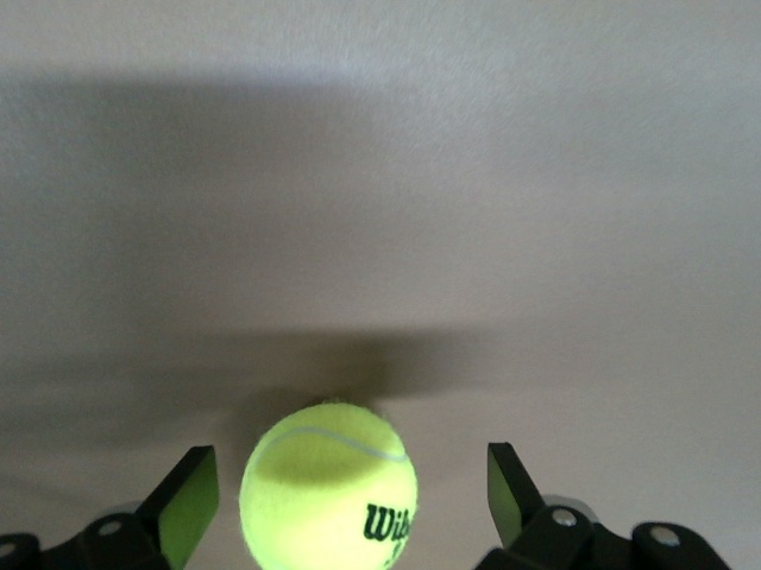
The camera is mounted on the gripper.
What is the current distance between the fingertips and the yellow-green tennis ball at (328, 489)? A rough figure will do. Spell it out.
sixteen millimetres
